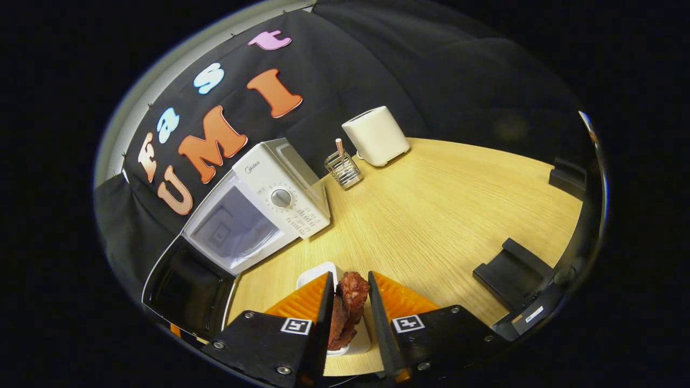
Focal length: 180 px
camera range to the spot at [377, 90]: 62.4cm.
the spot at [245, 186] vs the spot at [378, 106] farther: The spot at [378, 106].
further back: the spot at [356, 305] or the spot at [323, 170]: The spot at [323, 170].
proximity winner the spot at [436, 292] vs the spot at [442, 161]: The spot at [436, 292].
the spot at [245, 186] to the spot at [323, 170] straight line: 46.9cm.
